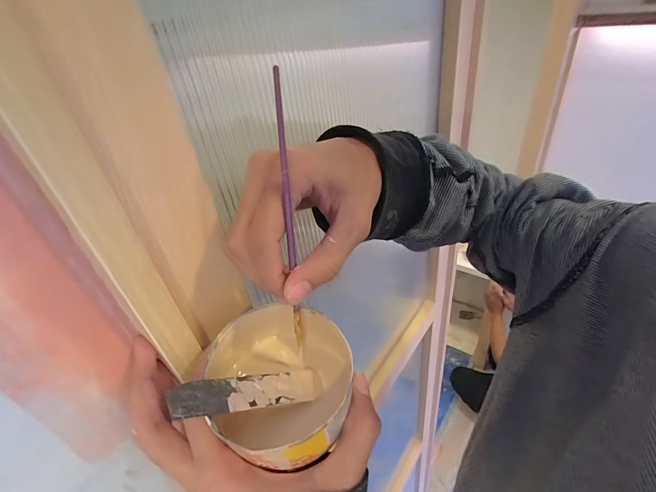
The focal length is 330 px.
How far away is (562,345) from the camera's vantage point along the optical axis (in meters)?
0.312

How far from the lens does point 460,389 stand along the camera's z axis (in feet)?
6.485

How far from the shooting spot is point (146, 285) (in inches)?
7.01

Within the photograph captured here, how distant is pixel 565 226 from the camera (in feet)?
0.996

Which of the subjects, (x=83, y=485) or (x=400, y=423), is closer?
(x=83, y=485)

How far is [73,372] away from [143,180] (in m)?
0.111

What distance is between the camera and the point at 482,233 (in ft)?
1.242

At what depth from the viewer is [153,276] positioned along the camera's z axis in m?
0.180

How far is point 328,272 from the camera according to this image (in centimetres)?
18.3

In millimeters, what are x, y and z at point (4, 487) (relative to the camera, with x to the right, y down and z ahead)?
(-165, 123, 170)

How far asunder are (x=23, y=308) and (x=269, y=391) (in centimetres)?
12.6

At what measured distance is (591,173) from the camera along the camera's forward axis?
1722 mm

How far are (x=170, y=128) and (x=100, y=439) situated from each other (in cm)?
19.1

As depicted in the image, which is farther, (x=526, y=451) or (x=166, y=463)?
(x=526, y=451)

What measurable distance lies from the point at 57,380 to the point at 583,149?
2.143 m

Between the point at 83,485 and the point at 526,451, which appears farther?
the point at 526,451

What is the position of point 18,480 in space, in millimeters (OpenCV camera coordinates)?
(-162, 122, 174)

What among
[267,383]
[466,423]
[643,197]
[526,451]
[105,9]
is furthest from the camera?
[466,423]

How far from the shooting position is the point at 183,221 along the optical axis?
0.196 metres

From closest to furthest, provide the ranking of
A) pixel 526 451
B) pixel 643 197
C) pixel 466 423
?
pixel 526 451 → pixel 643 197 → pixel 466 423

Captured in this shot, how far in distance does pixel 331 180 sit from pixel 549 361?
300 millimetres

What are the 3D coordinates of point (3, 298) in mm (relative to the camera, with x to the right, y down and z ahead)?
(-144, 23, 148)

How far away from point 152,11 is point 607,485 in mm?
694
